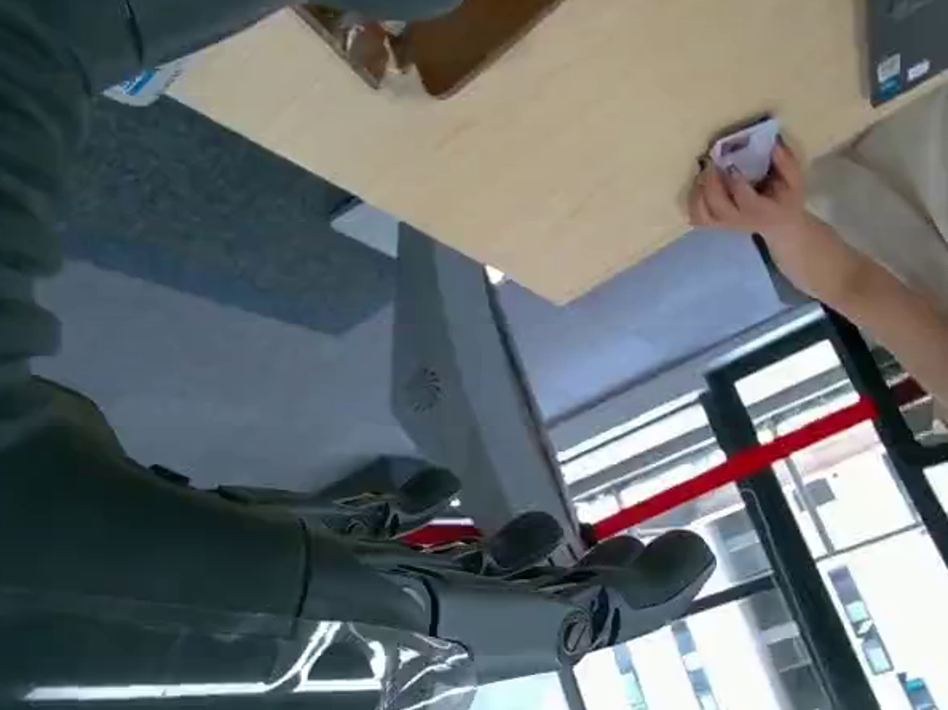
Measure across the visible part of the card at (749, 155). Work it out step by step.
True span: about 4.8 cm
Edge pixels: (720, 168), (775, 144)
Span in pixels = sqrt((775 - 720)^2 + (168 - 144)^2) = 60 px
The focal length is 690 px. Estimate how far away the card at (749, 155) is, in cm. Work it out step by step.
Distance from the camera = focal length * true span / span in pixels = 690 * 4.8 / 60 = 55.2 cm
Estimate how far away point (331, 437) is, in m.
3.093
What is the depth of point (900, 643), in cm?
314.1
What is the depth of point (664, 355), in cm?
351.3
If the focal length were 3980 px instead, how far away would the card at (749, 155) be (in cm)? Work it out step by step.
Distance from the camera = focal length * true span / span in pixels = 3980 * 4.8 / 60 = 318.4 cm
